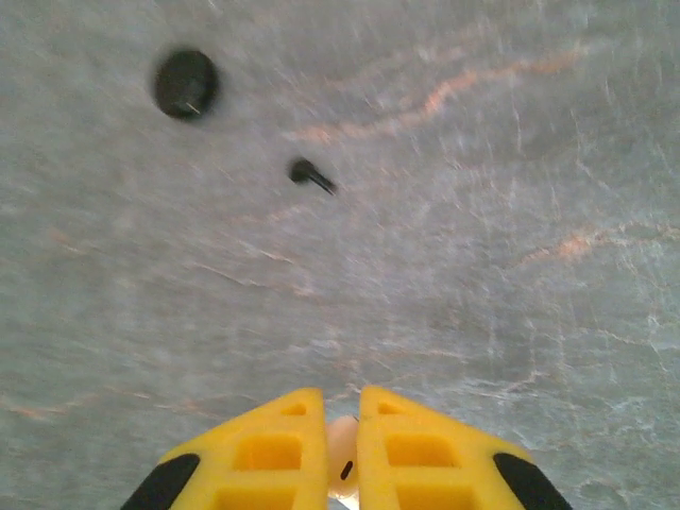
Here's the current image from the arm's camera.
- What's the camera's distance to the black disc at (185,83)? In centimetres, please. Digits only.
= 27.9
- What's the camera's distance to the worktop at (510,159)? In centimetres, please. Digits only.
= 23.1
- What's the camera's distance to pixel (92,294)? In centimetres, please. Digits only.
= 32.5
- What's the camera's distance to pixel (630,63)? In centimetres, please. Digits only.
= 21.4
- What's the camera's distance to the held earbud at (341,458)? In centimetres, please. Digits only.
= 9.6
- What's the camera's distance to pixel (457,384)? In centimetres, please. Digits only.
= 23.8
